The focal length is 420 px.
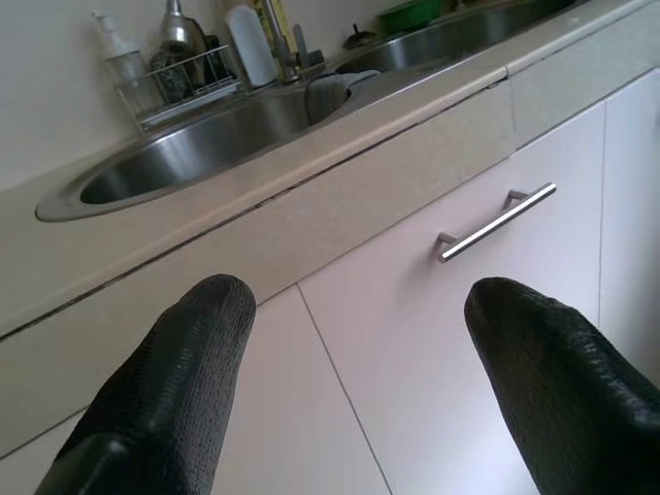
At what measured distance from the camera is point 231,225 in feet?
0.900

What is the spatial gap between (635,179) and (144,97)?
0.709 m

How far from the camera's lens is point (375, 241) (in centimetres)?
34.5

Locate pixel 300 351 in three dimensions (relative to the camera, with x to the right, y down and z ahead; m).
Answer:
(-0.027, 0.087, 0.346)

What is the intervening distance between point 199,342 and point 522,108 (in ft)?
1.266

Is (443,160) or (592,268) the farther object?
(592,268)

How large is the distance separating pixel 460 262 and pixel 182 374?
372 millimetres

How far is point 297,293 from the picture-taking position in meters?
0.324

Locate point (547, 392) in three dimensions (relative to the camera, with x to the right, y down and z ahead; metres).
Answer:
(0.035, 0.024, 0.068)

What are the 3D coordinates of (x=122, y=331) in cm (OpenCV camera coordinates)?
(-13.2, 5.4, 26.1)

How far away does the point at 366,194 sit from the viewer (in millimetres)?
320

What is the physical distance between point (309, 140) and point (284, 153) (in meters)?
0.024

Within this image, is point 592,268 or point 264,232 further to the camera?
point 592,268

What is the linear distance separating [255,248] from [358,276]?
9.9 cm

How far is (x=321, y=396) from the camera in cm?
37.5

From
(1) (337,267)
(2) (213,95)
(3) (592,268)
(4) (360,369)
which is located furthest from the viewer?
(2) (213,95)

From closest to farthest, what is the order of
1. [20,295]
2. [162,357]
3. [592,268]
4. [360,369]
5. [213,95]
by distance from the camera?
[162,357]
[20,295]
[360,369]
[592,268]
[213,95]

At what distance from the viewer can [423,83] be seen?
38.8 cm

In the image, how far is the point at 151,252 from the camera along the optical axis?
25.7cm

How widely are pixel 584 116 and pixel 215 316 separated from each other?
46.8 centimetres

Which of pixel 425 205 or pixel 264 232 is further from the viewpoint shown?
pixel 425 205

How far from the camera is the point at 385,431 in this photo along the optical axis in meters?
0.437

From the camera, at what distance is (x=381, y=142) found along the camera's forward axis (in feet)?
1.035
